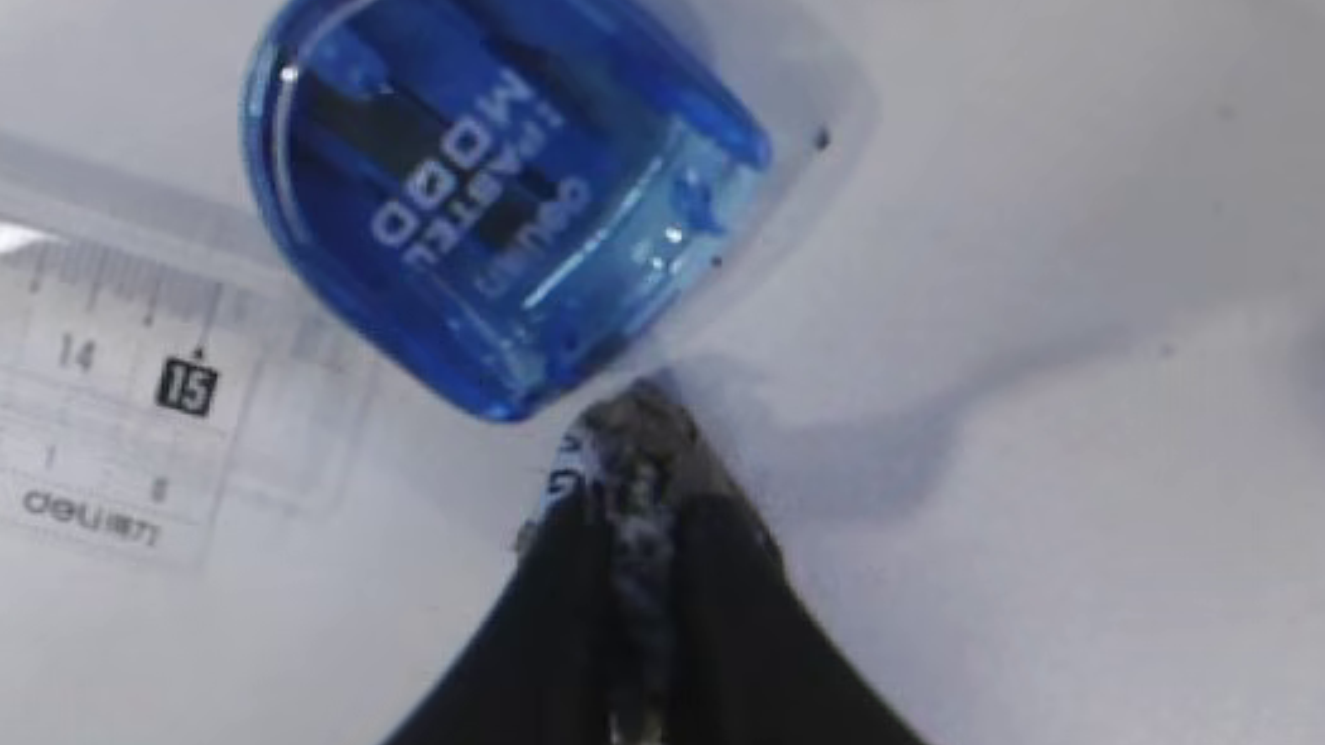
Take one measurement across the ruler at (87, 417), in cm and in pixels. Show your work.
True size ≈ 3.0 cm
Endpoints: (73, 545), (107, 244)
Size in pixels = √((107 − 73)² + (545 − 244)²) = 303 px
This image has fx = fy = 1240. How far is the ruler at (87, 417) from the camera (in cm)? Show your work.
Depth = focal length × true size ÷ size in pixels = 1240 × 3.0 ÷ 303 = 12.3 cm
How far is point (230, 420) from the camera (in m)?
0.12
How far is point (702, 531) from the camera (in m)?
0.11
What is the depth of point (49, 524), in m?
0.12
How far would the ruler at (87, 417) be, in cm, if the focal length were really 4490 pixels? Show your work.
Depth = focal length × true size ÷ size in pixels = 4490 × 3.0 ÷ 303 = 44.5 cm
